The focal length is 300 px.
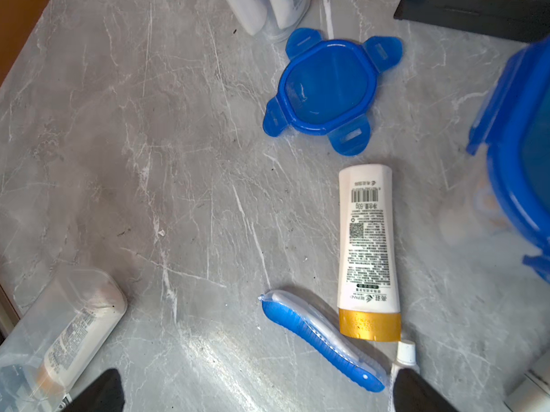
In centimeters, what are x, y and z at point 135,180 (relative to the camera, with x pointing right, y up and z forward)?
(-15.8, 2.7, 33.2)

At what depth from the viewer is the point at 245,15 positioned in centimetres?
29.1

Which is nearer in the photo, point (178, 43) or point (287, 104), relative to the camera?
point (287, 104)

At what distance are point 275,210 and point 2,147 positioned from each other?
437mm

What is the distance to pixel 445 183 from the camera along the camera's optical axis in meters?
0.238

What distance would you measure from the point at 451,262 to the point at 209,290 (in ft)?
0.663

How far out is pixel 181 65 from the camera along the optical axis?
340 mm

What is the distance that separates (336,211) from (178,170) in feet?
0.558

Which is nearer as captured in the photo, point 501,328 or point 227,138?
point 501,328

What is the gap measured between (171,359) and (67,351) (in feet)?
0.356

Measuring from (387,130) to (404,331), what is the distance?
0.148m

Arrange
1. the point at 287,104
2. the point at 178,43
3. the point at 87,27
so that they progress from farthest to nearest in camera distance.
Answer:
the point at 87,27
the point at 178,43
the point at 287,104

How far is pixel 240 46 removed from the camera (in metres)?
0.319

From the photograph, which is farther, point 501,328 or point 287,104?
point 287,104

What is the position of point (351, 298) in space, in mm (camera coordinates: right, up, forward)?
(55, -63, 222)

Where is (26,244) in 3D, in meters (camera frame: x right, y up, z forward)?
(-0.322, -0.047, 0.371)

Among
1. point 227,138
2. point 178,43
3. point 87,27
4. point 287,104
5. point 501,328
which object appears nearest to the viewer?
point 501,328

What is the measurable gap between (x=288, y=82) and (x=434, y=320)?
0.716ft

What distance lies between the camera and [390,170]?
0.770 ft

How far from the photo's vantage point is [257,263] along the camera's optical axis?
0.892ft

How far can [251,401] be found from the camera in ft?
0.827

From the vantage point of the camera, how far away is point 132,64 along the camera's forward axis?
365 mm

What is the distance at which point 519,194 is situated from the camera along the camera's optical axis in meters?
0.095
